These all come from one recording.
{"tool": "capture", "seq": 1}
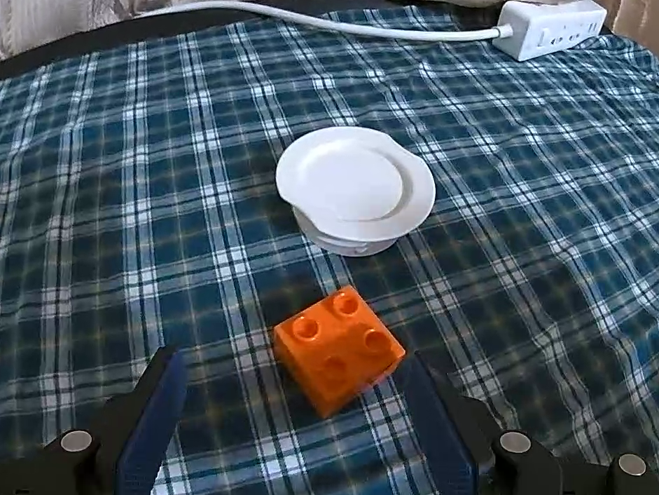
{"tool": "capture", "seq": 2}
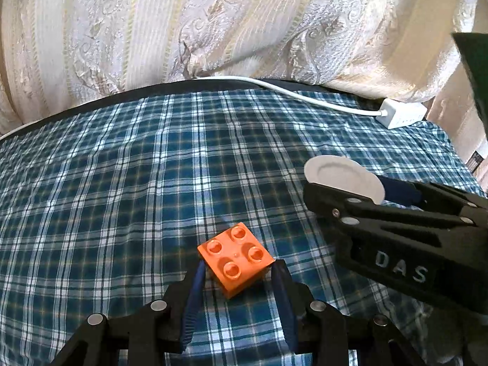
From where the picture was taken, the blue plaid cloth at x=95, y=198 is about 158 mm away.
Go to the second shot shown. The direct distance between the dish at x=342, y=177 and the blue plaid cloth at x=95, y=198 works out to 201 mm.
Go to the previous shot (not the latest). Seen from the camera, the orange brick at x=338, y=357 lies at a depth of 132 mm.
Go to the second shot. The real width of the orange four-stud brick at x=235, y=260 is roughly 31 mm.
